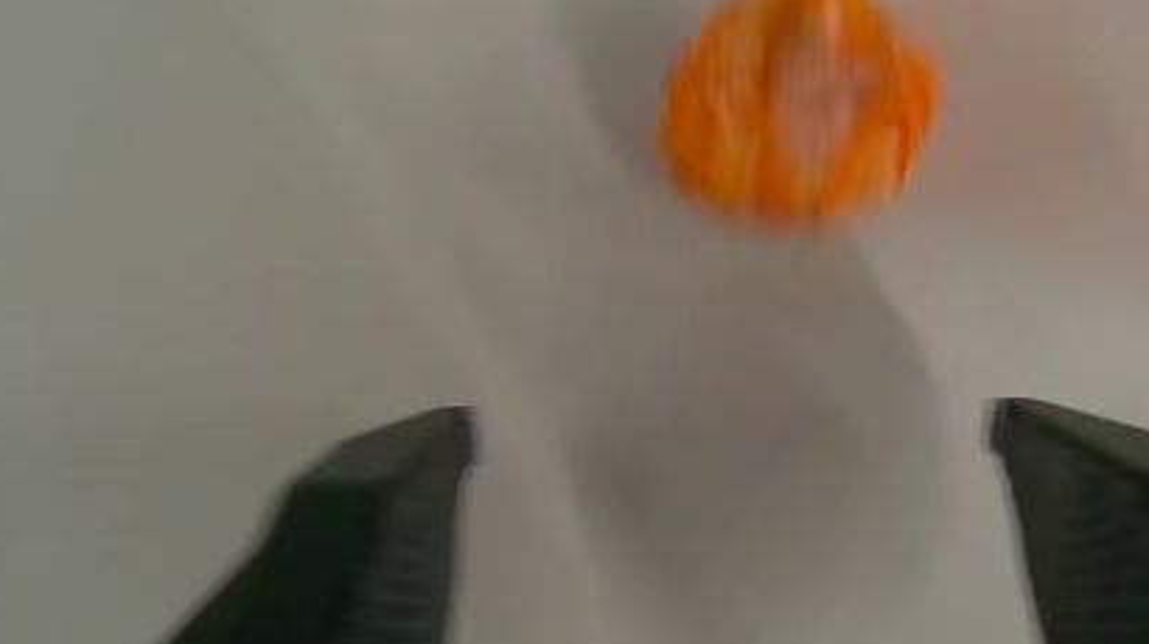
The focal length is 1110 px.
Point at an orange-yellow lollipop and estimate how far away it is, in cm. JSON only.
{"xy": [800, 79], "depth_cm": 11.1}
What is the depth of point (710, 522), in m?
0.111
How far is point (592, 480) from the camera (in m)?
0.112
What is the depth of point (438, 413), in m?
0.092
